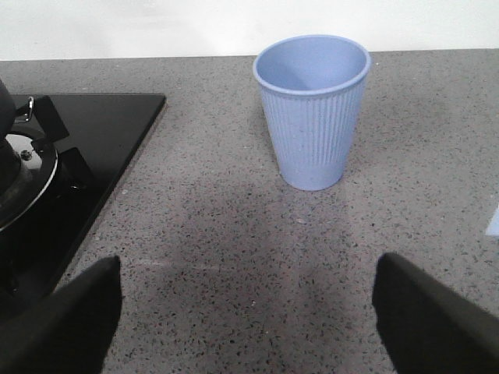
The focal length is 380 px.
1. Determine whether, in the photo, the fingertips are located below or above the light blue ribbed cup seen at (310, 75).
below
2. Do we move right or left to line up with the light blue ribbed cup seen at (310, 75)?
right
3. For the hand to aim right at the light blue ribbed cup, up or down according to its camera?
up
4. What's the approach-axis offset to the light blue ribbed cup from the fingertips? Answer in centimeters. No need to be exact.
22 cm
